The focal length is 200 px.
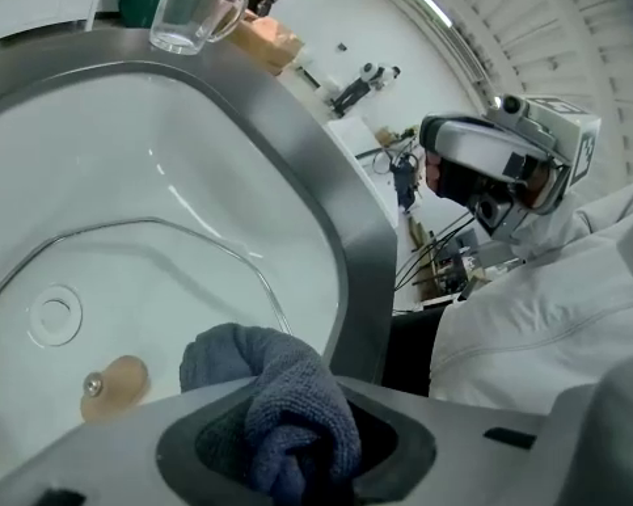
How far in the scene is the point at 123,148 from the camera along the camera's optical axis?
13.7 cm

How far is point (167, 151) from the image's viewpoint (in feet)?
0.56

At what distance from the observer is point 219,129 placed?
17.3cm

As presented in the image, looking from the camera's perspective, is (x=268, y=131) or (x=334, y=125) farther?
(x=334, y=125)

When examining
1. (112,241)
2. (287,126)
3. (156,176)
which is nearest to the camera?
(112,241)

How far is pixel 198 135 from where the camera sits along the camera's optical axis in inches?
6.77

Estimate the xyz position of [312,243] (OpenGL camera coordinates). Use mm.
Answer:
(-4, 11, -214)

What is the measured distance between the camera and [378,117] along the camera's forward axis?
145.85 inches

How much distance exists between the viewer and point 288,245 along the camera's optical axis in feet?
0.72

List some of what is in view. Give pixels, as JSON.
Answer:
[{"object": "glass pot lid", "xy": [134, 300]}]

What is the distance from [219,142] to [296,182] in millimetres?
92

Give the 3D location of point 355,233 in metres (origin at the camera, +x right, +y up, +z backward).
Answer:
(0.048, 0.024, -0.244)

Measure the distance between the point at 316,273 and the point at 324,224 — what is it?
5.2 centimetres

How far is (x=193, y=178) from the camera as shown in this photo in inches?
7.62

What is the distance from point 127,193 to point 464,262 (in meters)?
3.80

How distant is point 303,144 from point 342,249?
14.2cm

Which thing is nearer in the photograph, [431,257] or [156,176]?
[156,176]

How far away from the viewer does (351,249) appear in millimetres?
221
